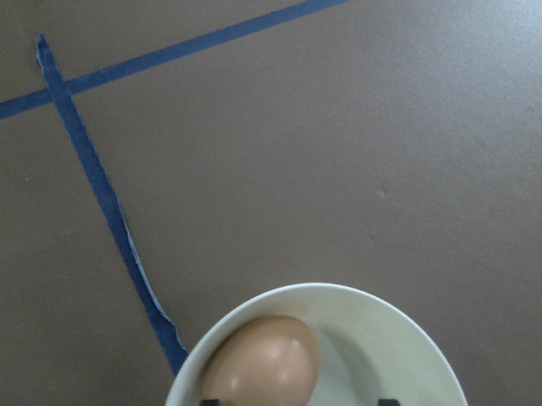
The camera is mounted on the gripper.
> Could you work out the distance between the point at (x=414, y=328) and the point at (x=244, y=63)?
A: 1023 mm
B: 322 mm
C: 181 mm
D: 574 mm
C: 181 mm
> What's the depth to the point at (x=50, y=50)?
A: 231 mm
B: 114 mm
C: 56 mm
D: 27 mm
A: 231 mm
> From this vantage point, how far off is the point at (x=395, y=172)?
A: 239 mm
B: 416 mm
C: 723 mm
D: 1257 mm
A: 239 mm
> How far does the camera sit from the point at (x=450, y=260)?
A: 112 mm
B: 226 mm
B: 226 mm
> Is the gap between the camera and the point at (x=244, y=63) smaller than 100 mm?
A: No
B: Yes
A: No
